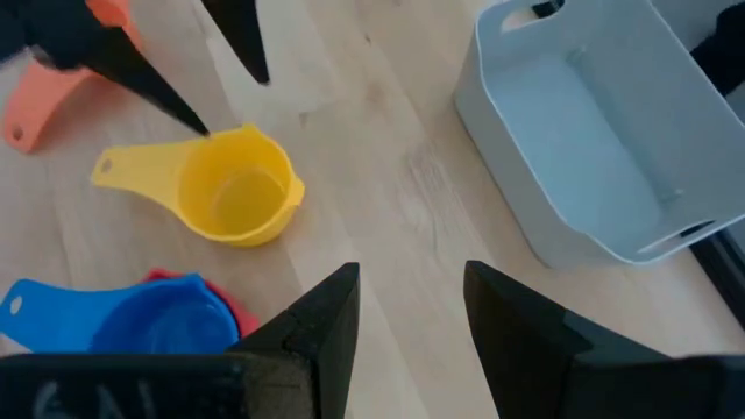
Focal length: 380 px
Tell me the horizontal and vertical moves to align the end effector with the bright blue cup at pixel (140, 320). In cm, please. Answer in a sentence.
Answer:
In its own frame, the gripper should go toward the bright blue cup at pixel (140, 320) by 15.1 cm left and 8.3 cm down.
How far should you strafe to line up with the pale grey basket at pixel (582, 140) in cm? Answer in a sentence.
Answer:
The lateral move that lines the hand up with the pale grey basket is 16.9 cm right.
If we only count the gripper's forward direction, how far is the bright blue cup at pixel (140, 320) from the fingertips in cm? Answer in a sentence.
Answer:
In the pointing direction, the distance still to close between the jaws and the bright blue cup at pixel (140, 320) is 9.2 cm.
Is the yellow cup at pixel (233, 186) on the gripper's right or left side? Answer in a sentence.
Answer:
The side of the gripper that the yellow cup at pixel (233, 186) is on is the left.
Compute the distance along the gripper's forward axis from the finger tips to the yellow cup at pixel (233, 186). In cm, please. Answer in a sentence.
Answer:
The approach-axis offset between the TCP and the yellow cup at pixel (233, 186) is 17.7 cm.
Estimate depth: the pale grey basket. In cm, please. Answer in a sentence.
Answer:
The camera is separated from the pale grey basket by 32.6 cm.
